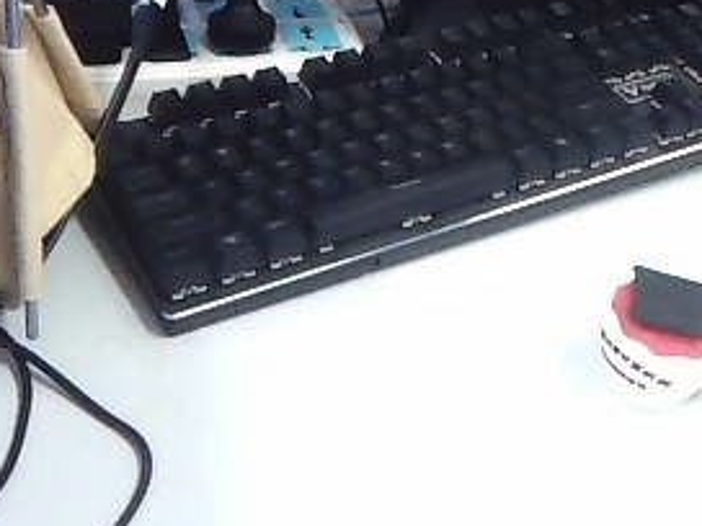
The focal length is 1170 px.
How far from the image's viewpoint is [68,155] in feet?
1.62

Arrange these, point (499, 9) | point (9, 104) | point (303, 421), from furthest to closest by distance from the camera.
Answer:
point (499, 9) > point (303, 421) > point (9, 104)

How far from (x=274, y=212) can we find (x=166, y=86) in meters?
0.12

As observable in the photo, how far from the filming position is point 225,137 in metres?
0.58

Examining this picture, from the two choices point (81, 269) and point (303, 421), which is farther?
point (81, 269)

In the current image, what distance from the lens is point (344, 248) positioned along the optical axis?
0.56 meters

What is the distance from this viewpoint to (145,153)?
0.57 meters

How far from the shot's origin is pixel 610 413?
1.704 feet

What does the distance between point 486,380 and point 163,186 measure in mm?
175

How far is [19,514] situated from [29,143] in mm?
140

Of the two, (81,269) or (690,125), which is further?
(690,125)

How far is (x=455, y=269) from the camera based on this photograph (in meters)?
0.58

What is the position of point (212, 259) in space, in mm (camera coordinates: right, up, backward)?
(-61, 2, -531)

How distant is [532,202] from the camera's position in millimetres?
599

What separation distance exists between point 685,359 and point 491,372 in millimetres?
89

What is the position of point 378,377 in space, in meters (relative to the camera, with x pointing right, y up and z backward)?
(0.012, -0.050, -0.525)

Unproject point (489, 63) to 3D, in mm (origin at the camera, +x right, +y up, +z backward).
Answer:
(78, 113, -653)

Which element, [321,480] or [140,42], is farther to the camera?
[140,42]

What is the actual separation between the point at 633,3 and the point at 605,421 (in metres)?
0.31

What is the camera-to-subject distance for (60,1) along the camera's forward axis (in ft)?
2.07

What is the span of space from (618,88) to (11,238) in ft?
1.14

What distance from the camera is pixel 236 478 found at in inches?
18.81

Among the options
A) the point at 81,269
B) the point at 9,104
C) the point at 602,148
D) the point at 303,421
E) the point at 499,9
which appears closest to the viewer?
the point at 9,104
